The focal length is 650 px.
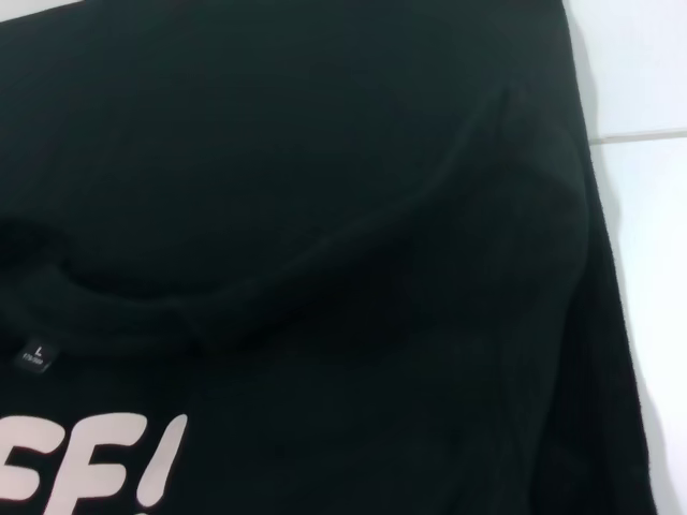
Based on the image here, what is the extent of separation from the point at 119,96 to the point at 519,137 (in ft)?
0.798

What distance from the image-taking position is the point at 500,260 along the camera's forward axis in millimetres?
263

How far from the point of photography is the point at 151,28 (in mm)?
436

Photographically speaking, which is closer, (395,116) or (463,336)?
(463,336)

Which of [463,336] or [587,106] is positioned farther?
[587,106]

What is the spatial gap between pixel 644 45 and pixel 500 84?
0.238 feet

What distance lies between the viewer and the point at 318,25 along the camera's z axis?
1.275 ft

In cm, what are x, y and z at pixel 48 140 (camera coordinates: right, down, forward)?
(-17.9, -7.1, 39.1)

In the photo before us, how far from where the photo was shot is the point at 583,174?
282 millimetres

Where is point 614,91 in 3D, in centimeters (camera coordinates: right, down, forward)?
(12.4, -7.8, 30.7)

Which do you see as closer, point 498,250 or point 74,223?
point 498,250

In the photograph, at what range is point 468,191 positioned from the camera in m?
0.284

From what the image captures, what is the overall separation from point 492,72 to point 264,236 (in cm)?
13.8

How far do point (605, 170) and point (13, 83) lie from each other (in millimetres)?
378

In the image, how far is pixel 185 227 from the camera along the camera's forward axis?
317 millimetres

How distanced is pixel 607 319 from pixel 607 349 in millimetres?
13

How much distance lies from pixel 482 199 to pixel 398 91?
3.34 inches

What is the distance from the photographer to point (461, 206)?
281 millimetres

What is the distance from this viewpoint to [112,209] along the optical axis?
33.9 centimetres

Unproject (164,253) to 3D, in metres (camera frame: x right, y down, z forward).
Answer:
(-0.088, -0.003, 0.310)

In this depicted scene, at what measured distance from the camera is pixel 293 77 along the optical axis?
14.27 inches
